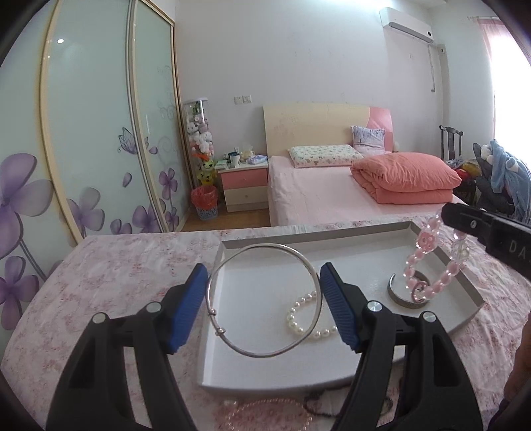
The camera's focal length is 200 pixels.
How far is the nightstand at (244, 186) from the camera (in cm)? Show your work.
True span ~ 47.4 cm
Edges: (242, 163), (247, 210)
Apparent span = sqrt((247 - 242)**2 + (210 - 163)**2) = 47 px
Depth = focal length * true span / apparent span = 200 * 47.4 / 47 = 201.7 cm
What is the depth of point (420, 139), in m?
2.04
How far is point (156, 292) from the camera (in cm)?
25.0
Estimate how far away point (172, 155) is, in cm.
175.0
